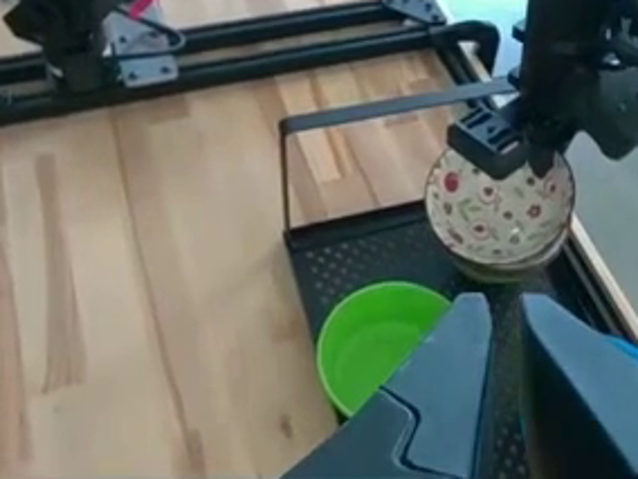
### Compare point <542, 104> with point <484, 255>: which one is closer to the camera? Format: JSON
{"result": "point <542, 104>"}

### Need to know the nearer one: point <25, 403> or point <270, 142>. Format: JSON
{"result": "point <25, 403>"}

### Which of the two, point <205, 226> or point <481, 376>, is further from the camera? Format: JSON
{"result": "point <205, 226>"}

### From the viewpoint of this shot, is point <272, 163> under 200 centimetres away? Format: JSON
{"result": true}

